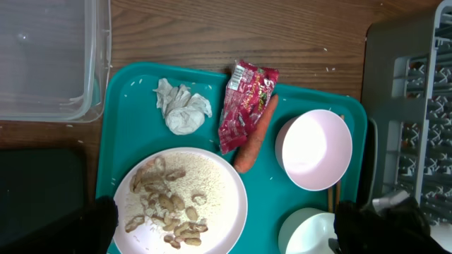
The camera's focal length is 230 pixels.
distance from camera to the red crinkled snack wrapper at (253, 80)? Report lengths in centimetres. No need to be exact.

32 cm.

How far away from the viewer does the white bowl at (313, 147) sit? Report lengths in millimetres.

381 mm.

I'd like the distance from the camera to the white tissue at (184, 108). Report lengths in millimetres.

297 mm.

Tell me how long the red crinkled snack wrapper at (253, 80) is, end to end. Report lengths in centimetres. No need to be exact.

13 cm.

